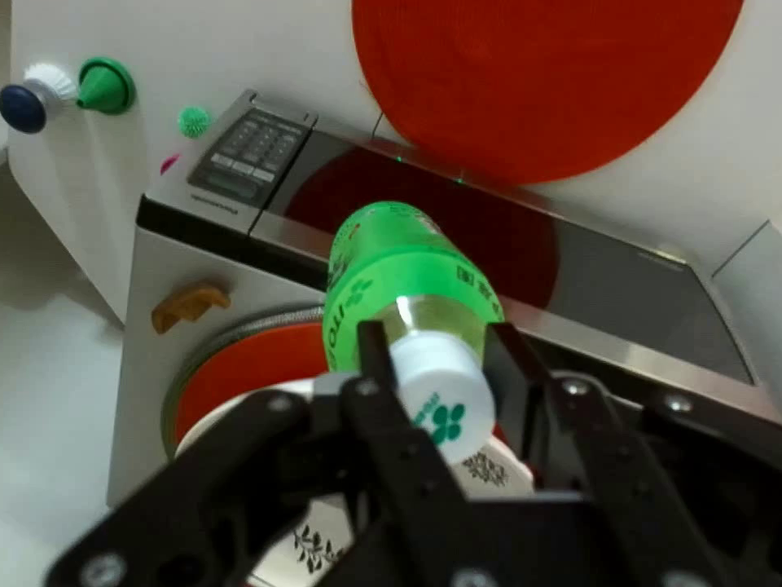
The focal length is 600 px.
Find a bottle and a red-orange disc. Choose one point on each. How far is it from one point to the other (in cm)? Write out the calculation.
Bottle: at (406, 282), depth ≈ 18.3 cm
Red-orange disc: at (526, 86), depth ≈ 64.1 cm
Offset in the image plane ≈ 28.8 cm
Depth offset = 64.1 - 18.3 = 45.8 cm
Straight-line distance = sqrt(offset in the image plane^2 + depth offset^2) = sqrt(28.8^2 + 45.8^2) = 54.1 cm
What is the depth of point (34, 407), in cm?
81.8
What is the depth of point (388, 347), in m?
0.150
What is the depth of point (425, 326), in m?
0.169
